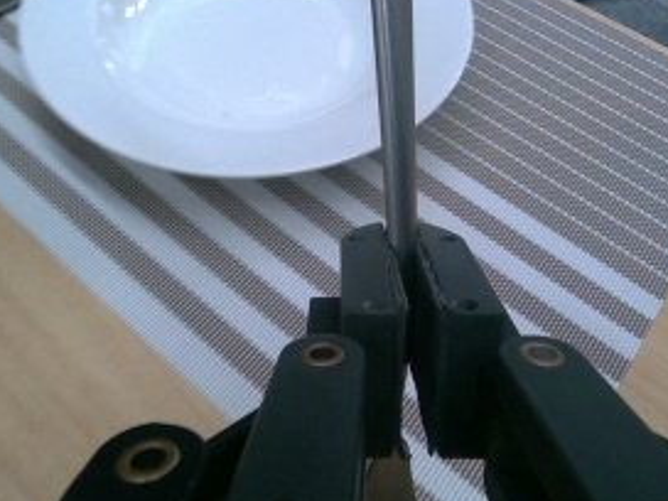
Please identify which of the cutlery at pixel (396, 92) and pixel (639, 345) is nearest the camera.
Answer: The cutlery at pixel (396, 92)
Let me know the depth of the white plate at pixel (236, 55). [centimeters] Roughly is fine.
Answer: Approximately 28 centimeters
Distance, pixel (227, 222) to the white plate at pixel (236, 55), in centimeters? Roughly is fine.
Answer: Approximately 10 centimeters
How do pixel (227, 222) and pixel (271, 465) compare, which is closer to the camera?
Answer: Pixel (271, 465)
Pixel (143, 155) is how far from the camera, in centimeters? Roughly is fine.
Answer: Approximately 21 centimeters
please estimate depth for pixel (165, 89)
[centimeters] Roughly is fine.
Answer: Approximately 26 centimeters
How far into the scene is pixel (99, 33), counting from the camera, in centimeters? Roughly is fine.
Answer: Approximately 26 centimeters
What's the z-distance of pixel (30, 401) from the camera, in centimeters? Roughly is fine.
Answer: Approximately 20 centimeters
